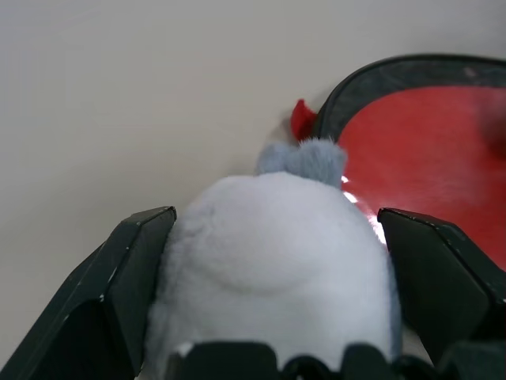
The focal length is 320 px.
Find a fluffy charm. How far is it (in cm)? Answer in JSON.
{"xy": [273, 261], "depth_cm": 7.2}
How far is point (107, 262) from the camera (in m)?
0.06
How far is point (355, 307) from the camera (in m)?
0.07
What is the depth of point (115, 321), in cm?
6.1
